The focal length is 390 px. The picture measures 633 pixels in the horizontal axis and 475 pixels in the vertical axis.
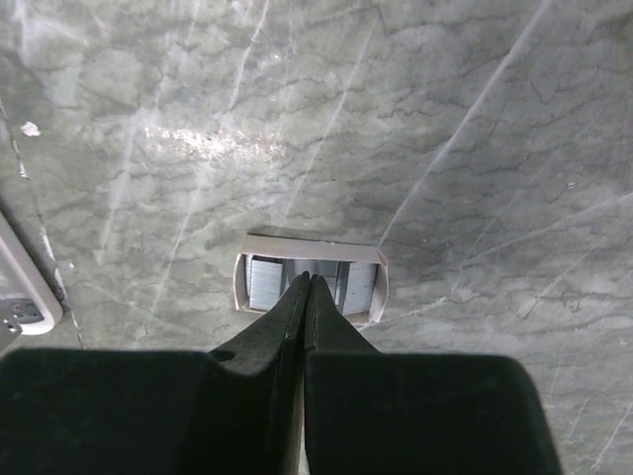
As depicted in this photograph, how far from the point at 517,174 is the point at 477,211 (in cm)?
1.9

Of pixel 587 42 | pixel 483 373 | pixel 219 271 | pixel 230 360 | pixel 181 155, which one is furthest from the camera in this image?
pixel 219 271

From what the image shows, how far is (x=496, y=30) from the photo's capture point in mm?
119

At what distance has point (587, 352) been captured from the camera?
0.597ft

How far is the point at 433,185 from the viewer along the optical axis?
14.5 cm

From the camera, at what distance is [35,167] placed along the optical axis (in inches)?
5.96

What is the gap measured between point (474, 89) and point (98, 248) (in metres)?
0.16

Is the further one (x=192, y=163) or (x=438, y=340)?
(x=438, y=340)

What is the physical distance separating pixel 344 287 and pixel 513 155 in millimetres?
81

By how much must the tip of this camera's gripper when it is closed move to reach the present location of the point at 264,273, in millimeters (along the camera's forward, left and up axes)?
(8, 18, 3)

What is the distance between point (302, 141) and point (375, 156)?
0.03 m

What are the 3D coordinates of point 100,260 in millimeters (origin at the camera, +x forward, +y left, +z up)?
(172, 99, -11)

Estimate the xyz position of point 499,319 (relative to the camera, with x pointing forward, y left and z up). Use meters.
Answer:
(0.175, -0.080, -0.038)

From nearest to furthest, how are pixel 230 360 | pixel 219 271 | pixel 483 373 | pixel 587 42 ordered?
pixel 483 373 < pixel 230 360 < pixel 587 42 < pixel 219 271

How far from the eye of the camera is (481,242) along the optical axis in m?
0.16

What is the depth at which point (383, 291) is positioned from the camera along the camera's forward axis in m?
0.17

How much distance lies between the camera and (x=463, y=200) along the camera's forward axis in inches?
5.81

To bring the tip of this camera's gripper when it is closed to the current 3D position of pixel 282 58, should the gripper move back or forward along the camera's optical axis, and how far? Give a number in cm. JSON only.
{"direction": "back", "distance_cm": 2.2}

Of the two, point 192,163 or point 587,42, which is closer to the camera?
point 587,42

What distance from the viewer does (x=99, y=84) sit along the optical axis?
0.440 feet

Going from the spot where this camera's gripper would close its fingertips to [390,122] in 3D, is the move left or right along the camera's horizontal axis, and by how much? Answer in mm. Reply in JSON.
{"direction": "right", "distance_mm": 28}

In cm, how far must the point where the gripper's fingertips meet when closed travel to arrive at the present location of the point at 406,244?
4.3

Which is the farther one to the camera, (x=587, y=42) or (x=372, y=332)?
(x=372, y=332)

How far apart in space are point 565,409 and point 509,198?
132mm

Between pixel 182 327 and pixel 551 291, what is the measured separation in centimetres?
17.0

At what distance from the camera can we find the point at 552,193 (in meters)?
0.14

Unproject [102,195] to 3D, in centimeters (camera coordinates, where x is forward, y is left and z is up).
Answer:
(15.6, 8.9, 1.6)
